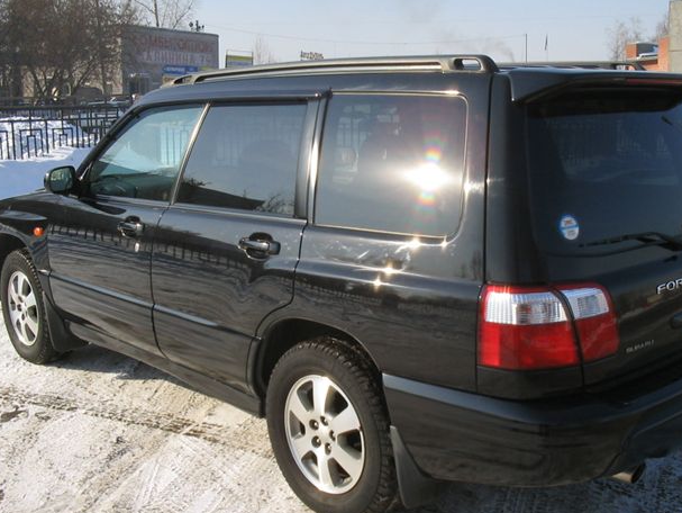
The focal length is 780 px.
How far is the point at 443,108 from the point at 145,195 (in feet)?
6.69

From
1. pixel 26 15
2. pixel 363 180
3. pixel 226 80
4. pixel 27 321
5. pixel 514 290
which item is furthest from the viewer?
pixel 26 15

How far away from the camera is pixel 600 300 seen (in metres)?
2.62

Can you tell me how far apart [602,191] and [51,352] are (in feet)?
12.6

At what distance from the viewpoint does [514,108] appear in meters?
2.69

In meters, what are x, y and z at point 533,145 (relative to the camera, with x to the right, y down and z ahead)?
(0.67, -0.38, 2.68)

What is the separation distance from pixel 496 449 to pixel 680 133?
166cm

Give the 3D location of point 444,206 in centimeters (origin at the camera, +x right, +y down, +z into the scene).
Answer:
(37, -18, 277)

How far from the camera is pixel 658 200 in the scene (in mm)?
3030

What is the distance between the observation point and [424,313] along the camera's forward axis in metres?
2.74

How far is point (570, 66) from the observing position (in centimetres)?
338

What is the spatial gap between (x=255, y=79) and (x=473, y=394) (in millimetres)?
1952

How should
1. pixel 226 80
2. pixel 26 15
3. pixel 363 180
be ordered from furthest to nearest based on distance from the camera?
pixel 26 15, pixel 226 80, pixel 363 180

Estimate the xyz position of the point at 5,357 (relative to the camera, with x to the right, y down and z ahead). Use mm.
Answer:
(-2344, 704, 5493)

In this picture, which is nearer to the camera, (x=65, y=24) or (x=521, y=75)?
(x=521, y=75)

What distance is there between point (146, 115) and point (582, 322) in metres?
2.88

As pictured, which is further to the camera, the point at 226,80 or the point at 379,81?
the point at 226,80

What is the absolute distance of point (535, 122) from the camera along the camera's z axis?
271 centimetres

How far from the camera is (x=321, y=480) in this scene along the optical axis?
10.7 ft

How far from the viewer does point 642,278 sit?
9.08 feet

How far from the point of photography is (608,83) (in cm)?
283

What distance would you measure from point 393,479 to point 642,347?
1.06m
